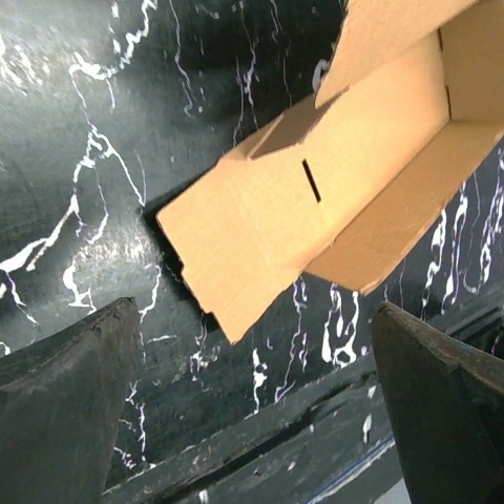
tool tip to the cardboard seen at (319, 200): 16.0cm
